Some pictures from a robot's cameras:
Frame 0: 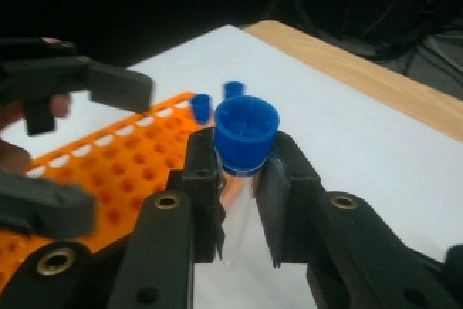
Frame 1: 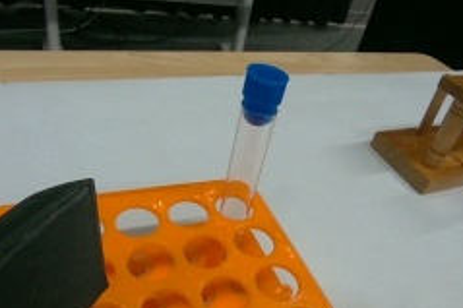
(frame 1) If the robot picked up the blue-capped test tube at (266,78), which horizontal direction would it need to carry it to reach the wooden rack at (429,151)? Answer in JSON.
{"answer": "right"}

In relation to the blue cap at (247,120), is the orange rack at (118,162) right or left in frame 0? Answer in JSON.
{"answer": "left"}

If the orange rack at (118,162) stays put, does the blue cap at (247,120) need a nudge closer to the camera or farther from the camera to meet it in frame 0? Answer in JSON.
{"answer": "farther"}

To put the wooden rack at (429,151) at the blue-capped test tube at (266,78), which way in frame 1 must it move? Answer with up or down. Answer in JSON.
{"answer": "up"}

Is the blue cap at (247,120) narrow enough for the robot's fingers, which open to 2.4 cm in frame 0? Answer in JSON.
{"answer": true}

